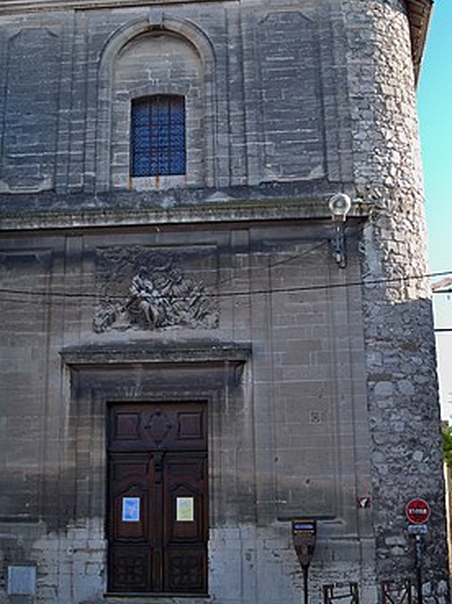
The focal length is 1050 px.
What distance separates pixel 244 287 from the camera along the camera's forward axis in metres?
17.2

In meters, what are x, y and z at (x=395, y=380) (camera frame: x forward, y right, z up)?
(16.91, 2.67, -1.23)

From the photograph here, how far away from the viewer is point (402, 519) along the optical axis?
54.0ft

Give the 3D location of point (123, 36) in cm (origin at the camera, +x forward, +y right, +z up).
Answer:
(1874, -184, 479)

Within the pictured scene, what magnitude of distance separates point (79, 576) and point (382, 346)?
19.5ft

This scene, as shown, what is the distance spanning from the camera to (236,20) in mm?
18675

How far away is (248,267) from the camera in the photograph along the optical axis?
17306 mm

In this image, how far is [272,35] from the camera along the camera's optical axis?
1857cm

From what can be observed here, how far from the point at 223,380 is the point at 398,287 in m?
3.24

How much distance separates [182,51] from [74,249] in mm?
4249

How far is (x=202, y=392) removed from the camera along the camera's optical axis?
16.9m

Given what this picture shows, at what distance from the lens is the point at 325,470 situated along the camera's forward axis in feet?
54.2

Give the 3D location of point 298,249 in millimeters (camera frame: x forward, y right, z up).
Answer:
(17332, 1192, 861)

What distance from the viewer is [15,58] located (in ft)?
61.7

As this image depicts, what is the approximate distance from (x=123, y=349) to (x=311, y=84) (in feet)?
18.7

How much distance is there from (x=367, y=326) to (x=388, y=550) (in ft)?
11.3

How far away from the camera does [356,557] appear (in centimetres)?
1621

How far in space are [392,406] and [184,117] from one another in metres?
6.21
